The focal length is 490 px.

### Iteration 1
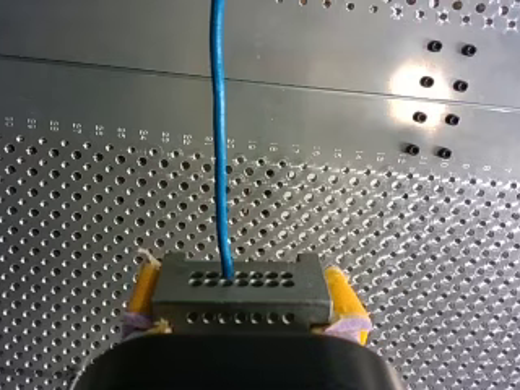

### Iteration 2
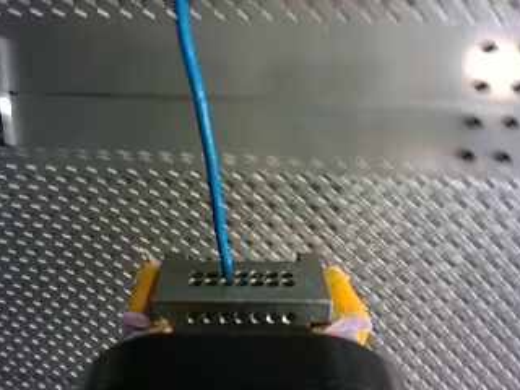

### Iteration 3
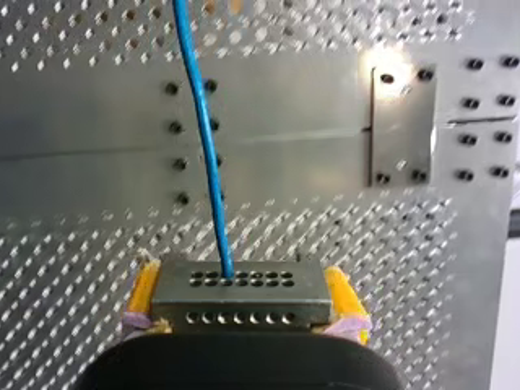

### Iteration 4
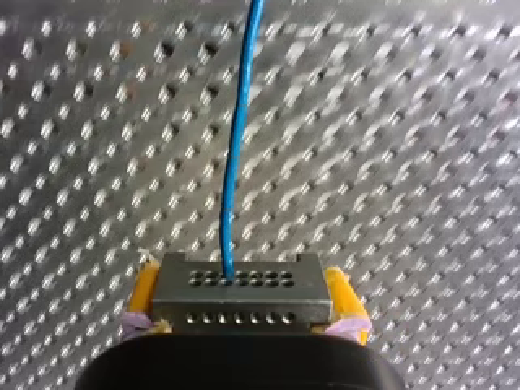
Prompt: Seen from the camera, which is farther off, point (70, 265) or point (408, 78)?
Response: Point (70, 265) is deeper.

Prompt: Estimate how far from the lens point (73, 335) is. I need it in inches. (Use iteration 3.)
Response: 17.3in from the camera.

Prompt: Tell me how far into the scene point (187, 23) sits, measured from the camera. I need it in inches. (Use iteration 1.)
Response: Depth: 16.5in.

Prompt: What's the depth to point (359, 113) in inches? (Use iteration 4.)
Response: Its depth is about 9.4in.

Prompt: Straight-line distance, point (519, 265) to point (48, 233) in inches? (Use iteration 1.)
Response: That's roughly 18.3in.

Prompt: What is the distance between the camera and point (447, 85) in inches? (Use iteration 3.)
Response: It's roughly 16.0in from the lens.

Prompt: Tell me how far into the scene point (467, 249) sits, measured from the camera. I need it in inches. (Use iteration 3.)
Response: Roughly 17.7in.

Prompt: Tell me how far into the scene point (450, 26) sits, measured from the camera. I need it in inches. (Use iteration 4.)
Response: Roughly 8.7in.

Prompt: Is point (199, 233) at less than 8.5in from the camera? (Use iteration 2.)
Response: No.

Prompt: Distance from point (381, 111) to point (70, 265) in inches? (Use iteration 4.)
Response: The distance is about 7.6in.

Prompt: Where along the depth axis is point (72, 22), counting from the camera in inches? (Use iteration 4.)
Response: 8.5in, roughly.

